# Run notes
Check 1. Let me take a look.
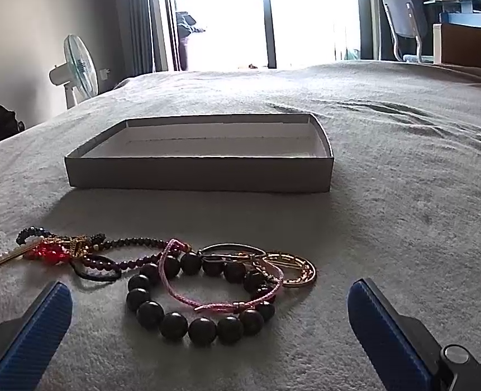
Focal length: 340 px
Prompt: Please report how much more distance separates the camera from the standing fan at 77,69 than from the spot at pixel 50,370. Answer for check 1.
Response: Approximately 1.61 m

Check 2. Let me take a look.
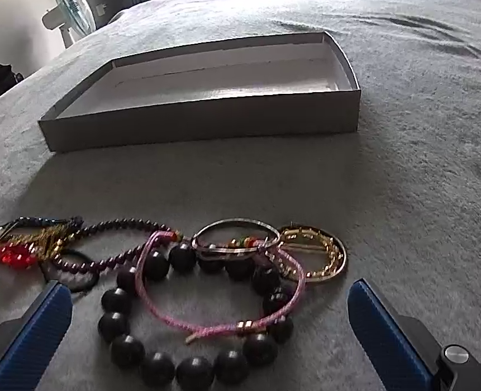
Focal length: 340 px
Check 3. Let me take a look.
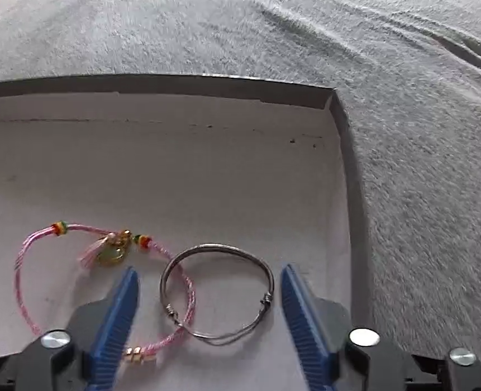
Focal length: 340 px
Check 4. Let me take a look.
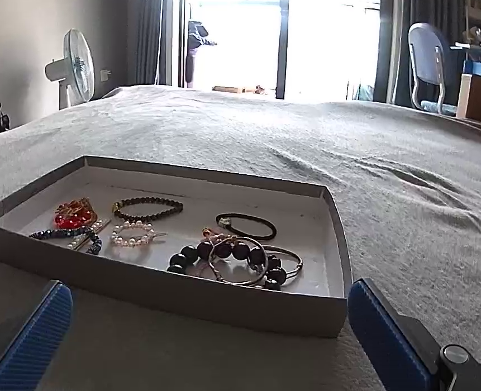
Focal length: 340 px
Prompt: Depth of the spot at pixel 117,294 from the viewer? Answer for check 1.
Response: Approximately 0.20 m

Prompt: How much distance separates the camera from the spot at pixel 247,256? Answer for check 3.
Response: Approximately 0.15 m

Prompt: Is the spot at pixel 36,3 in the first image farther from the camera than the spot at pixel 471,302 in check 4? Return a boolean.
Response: True

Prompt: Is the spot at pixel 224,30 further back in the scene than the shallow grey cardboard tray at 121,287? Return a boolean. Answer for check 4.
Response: True

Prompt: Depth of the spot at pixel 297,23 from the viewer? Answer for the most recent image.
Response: Approximately 2.51 m

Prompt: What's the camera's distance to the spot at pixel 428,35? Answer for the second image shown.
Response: Approximately 0.44 m

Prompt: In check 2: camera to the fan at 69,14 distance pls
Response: Approximately 1.54 m

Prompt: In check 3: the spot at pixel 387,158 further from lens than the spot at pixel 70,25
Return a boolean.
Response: False

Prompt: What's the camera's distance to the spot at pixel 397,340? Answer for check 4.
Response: Approximately 0.08 m

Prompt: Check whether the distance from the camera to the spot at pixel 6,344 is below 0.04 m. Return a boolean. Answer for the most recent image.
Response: False

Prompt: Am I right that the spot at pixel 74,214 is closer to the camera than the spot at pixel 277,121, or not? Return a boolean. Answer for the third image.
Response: True

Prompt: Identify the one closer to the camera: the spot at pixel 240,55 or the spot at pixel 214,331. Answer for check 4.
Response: The spot at pixel 214,331

